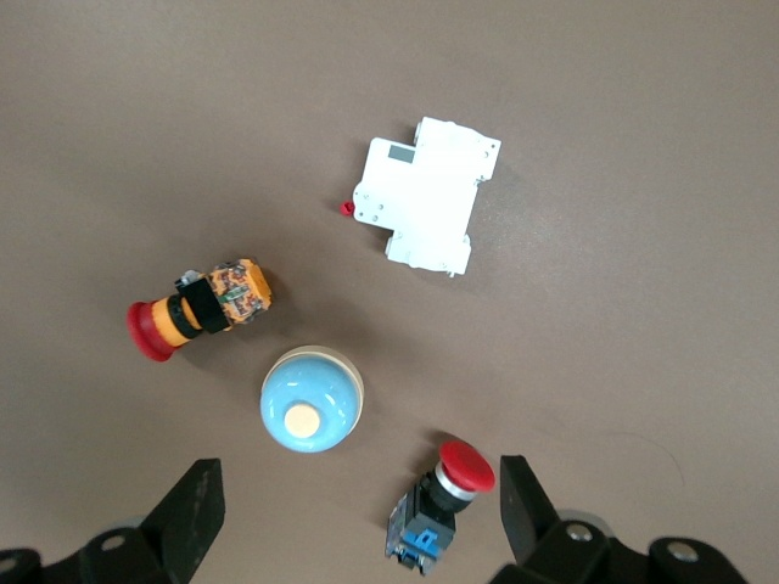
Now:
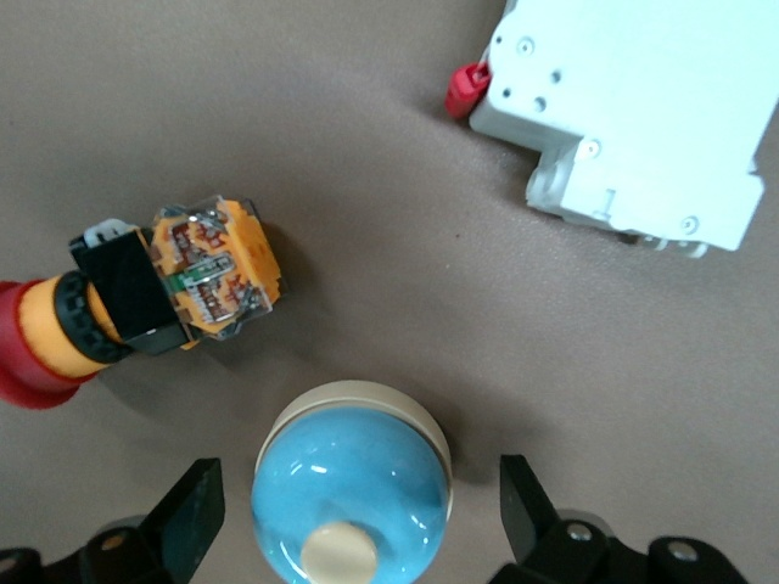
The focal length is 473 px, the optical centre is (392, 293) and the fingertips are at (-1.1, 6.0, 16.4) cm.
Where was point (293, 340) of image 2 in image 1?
[278, 325]
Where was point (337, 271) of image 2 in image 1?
[299, 290]
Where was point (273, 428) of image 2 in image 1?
[270, 371]
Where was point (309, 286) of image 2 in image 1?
[285, 298]
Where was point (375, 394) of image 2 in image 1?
[320, 351]
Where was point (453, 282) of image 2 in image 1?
[355, 293]
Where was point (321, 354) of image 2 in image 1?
[293, 332]
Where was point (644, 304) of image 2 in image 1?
[441, 298]
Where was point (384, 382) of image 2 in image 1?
[325, 345]
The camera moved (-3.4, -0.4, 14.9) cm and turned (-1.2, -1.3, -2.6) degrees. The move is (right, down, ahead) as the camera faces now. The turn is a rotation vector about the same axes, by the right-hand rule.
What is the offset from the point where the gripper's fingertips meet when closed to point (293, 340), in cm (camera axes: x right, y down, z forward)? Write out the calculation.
Match in image 1: (278, 325)
Lens distortion: small
Without the rotation = (278, 325) rotated by (1.2, 1.3, 2.6) degrees = (288, 310)
Parallax in y = 310 - 340 = -30 px
Pixels from centre = 310 - 293 = 17 px
Depth = (focal length * move down - pixels from centre * move ahead) / parallax = (473 * (-0.4) - 17 * 14.9) / (-30) = (-189.2 - 253.3) / (-30) = -442.5 / (-30) = 14.8 cm
Right of the camera = (x - centre x) * depth / focal length = (293 - 392) * 14.8 / 473 = -3.1 cm
Down from the camera = (y - centre y) * depth / focal length = (340 - 293) * 14.8 / 473 = 1.5 cm
From the fingertips = (right, down, depth) - fingertips = (-3.1, 1.5, 14.8) - (-1.1, 6.0, 16.4) = (-2.0, -4.5, -1.6) cm
Is that point where the fingertips would close? no
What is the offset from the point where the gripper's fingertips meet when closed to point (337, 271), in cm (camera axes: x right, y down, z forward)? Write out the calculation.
Match in image 1: (299, 290)
Lens distortion: small
Without the rotation = (299, 290) rotated by (1.2, 1.3, 2.6) degrees = (311, 276)
Parallax in x = 311 - 337 = -26 px
Pixels from centre = 311 - 392 = -81 px
Depth = (focal length * move right - pixels from centre * move ahead) / parallax = (473 * (-3.4) - (-81) * 14.9) / (-26) = (-1608.2 - (-1206.9)) / (-26) = -401.3 / (-26) = 15.4 cm
Right of the camera = (x - centre x) * depth / focal length = (337 - 392) * 15.4 / 473 = -1.8 cm
Down from the camera = (y - centre y) * depth / focal length = (271 - 293) * 15.4 / 473 = -0.7 cm
From the fingertips = (right, down, depth) - fingertips = (-1.8, -0.7, 15.4) - (-1.1, 6.0, 16.4) = (-0.7, -6.7, -1.0) cm
Is that point where the fingertips would close? no
